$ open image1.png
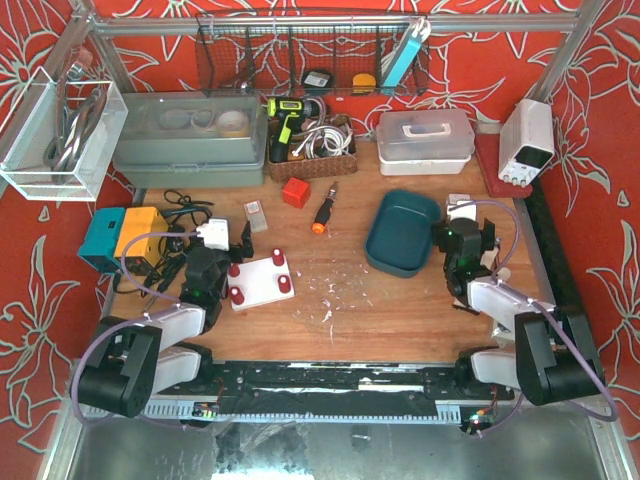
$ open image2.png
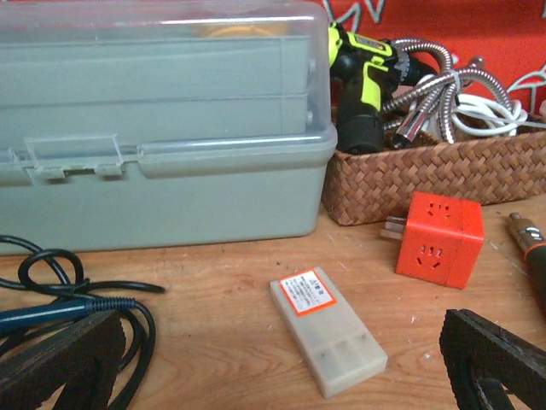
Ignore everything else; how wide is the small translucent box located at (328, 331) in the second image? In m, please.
0.050

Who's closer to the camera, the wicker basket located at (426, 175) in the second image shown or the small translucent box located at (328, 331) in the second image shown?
small translucent box

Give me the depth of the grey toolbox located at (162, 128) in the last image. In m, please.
0.270

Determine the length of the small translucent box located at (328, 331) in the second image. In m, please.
0.096

